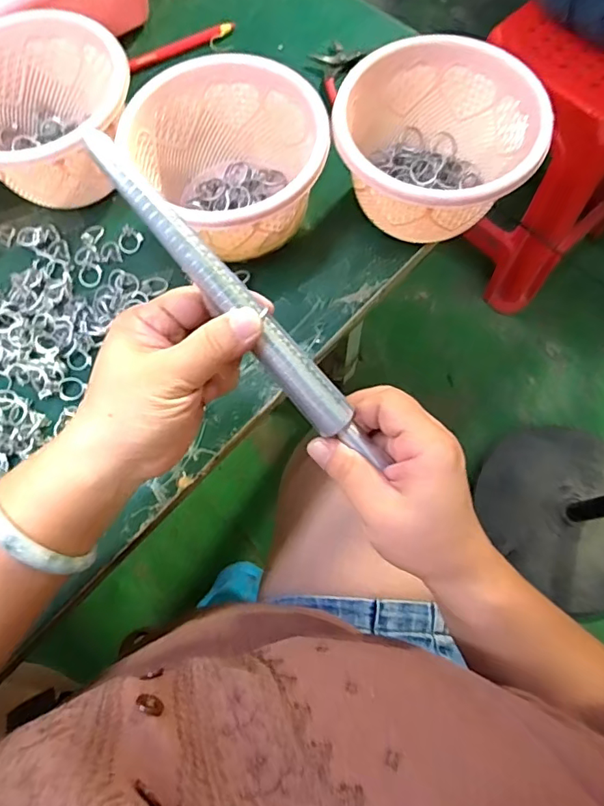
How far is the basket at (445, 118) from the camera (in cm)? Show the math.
Endpoints: (332, 133), (553, 133)
True size ≈ 17.1 cm
Size in the image = 553 - 332 = 221 px
Focal length ≈ 500 px
Depth = focal length * true size / size in the image = 500 * 17.1 / 221 = 38.7 cm
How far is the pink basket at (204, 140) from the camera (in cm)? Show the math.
Endpoints: (149, 80), (295, 235)
True size ≈ 16.6 cm
Size in the image = sqrt((295 - 149)^2 + (235 - 80)^2) = 213 px
Depth = focal length * true size / size in the image = 500 * 16.6 / 213 = 39.0 cm
